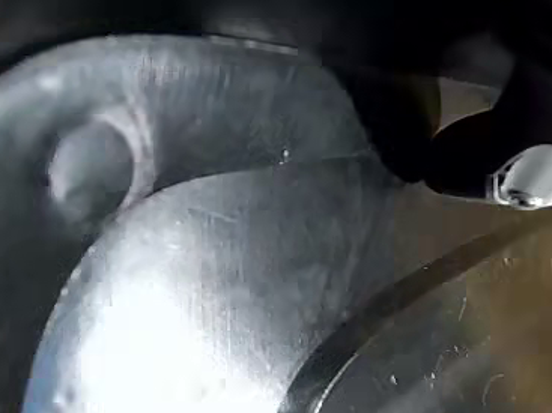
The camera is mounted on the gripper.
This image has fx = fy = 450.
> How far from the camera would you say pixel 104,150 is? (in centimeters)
roughly 6.8 centimeters
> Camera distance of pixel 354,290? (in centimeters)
roughly 9.5 centimeters
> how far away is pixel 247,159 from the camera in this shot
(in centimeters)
roughly 8.3 centimeters
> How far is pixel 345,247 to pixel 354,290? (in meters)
roughly 0.010 meters
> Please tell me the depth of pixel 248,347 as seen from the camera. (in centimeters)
roughly 7.7 centimeters
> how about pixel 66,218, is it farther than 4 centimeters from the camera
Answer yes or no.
yes
